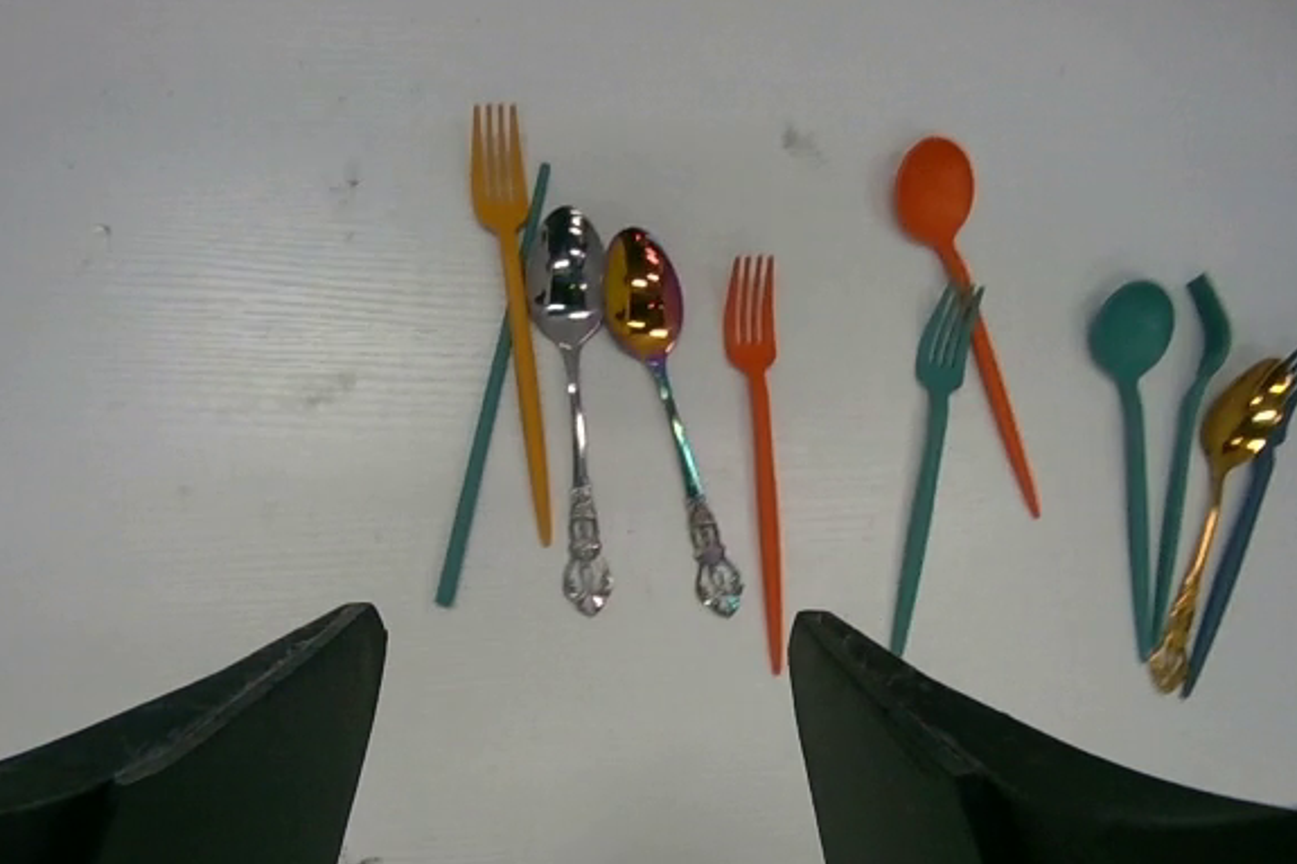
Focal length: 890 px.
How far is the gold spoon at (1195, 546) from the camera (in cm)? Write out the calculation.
Actual size: about 15.3 cm
Edge pixels: (1150, 672), (1264, 361)
Size in pixels = sqrt((1264 - 1150)^2 + (672 - 361)^2) = 331 px
Depth = focal length * actual size / size in pixels = 890 * 15.3 / 331 = 41.1 cm
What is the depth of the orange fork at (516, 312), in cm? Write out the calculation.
Actual size: about 18.2 cm
Edge pixels: (488, 107), (548, 545)
Size in pixels = sqrt((548 - 488)^2 + (545 - 107)^2) = 442 px
Depth = focal length * actual size / size in pixels = 890 * 18.2 / 442 = 36.6 cm
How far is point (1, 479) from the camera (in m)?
0.327
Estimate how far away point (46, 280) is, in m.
0.331
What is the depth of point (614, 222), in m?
0.371
